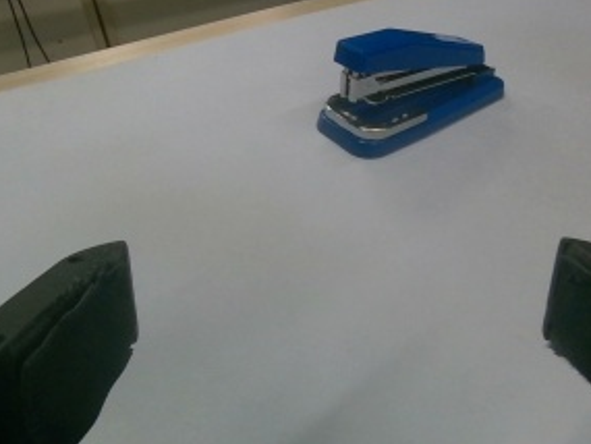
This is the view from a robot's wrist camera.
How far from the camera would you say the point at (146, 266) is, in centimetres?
21.2 centimetres

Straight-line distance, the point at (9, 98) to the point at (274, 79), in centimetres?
20.2 centimetres

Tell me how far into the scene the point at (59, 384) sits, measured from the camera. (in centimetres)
6.6 centimetres

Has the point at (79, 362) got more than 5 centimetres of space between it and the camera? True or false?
true

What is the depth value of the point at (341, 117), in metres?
0.273 metres

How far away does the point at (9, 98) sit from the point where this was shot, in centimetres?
34.1 centimetres

